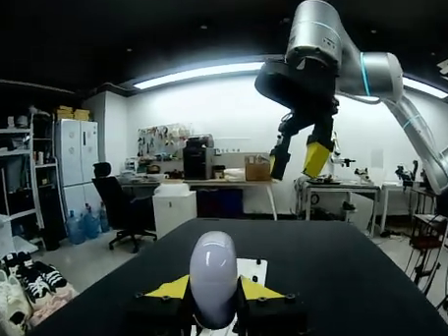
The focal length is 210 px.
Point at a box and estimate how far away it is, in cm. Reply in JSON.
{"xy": [256, 163], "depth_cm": 256.0}
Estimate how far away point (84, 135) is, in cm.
285.0
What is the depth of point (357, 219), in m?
2.566
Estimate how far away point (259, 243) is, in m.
0.600
